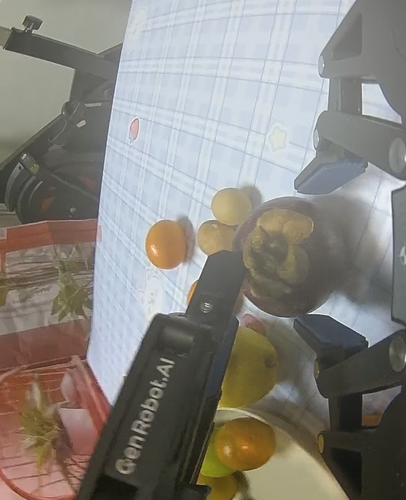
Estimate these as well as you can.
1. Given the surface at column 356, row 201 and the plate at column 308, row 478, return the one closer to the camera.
surface at column 356, row 201
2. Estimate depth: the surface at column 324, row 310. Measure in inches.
7.4
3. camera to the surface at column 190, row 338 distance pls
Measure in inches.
3.6
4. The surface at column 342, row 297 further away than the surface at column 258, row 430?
Nope
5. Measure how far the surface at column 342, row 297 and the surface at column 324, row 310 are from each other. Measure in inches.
0.6
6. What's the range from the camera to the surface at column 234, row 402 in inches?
7.6
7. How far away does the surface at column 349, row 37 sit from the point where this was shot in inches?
2.8
